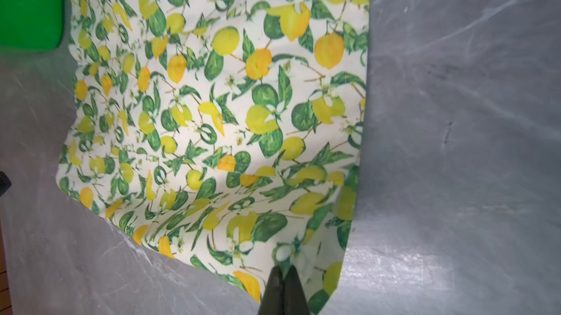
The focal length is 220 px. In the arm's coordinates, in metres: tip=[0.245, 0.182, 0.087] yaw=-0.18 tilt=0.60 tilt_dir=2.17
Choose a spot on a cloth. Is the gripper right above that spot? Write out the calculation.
Cloth: pixel (210, 154)
Spot straight below the gripper: (326, 218)
Offset right in the picture ≈ -0.103 m
Offset up in the picture ≈ 0.044 m
Picture right, in the arm's axes = (cos(yaw), sin(yaw)) = (cos(-0.18), sin(-0.18)) = (0.984, -0.179)
Picture up, in the arm's axes = (-sin(yaw), cos(yaw)) = (0.179, 0.984)
Move = offset right × picture right + offset up × picture up = -0.103 × (0.984, -0.179) + 0.044 × (0.179, 0.984) = (-0.093, 0.062) m
Goal = tip + move = (0.245, 0.182) + (-0.093, 0.062) = (0.152, 0.244) m
Distance to move = √((-0.093)² + 0.062²) = 0.112 m
Lined up (within 0.02 m)? 0.112 ≥ 0.02, so no
